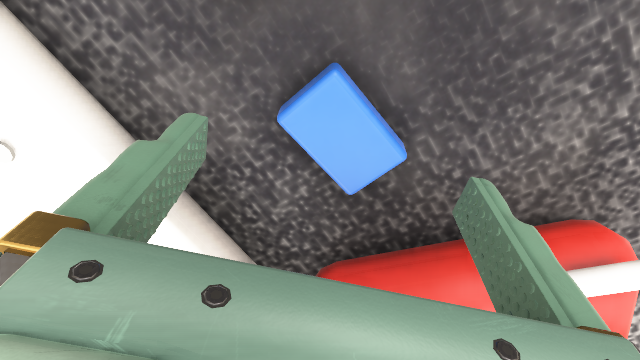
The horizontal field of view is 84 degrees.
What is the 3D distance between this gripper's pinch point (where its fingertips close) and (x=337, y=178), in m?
0.021

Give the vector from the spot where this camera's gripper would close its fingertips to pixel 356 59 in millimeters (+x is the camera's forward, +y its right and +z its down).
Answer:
(5, 9, -48)

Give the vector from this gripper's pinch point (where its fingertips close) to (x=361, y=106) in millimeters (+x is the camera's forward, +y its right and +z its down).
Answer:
(1, 11, -26)

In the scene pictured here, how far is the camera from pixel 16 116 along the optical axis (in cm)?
17.7

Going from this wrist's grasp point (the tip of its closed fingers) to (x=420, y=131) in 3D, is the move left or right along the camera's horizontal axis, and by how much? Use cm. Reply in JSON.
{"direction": "right", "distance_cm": 4.2}

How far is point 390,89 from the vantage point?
6.46 inches

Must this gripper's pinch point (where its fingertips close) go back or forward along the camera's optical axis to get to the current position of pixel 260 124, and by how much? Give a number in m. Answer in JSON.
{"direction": "forward", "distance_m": 0.024}

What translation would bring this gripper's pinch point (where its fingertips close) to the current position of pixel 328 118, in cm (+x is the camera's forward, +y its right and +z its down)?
(0.5, -0.4, -2.2)

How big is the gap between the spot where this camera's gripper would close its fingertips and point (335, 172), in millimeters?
19

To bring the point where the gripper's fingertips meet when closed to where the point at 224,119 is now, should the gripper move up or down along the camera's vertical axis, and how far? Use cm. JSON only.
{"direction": "up", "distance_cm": 2.4}

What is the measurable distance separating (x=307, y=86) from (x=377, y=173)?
5.2 cm

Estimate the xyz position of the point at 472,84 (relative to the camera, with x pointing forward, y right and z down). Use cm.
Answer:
(16.1, 6.9, -4.3)

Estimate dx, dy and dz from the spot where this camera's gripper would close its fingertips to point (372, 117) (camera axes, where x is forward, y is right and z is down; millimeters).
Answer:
(4, 16, -22)

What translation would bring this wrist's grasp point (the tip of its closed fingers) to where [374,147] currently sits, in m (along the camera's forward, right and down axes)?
(0.011, 0.018, -0.009)

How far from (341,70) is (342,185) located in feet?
0.179

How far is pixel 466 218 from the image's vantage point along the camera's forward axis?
0.145m

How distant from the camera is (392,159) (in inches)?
6.55

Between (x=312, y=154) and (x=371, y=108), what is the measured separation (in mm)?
34

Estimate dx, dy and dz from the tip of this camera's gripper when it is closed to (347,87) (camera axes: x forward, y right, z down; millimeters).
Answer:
(-2, 4, -33)

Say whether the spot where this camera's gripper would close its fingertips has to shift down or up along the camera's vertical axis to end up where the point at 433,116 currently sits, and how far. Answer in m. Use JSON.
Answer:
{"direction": "up", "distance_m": 0.025}
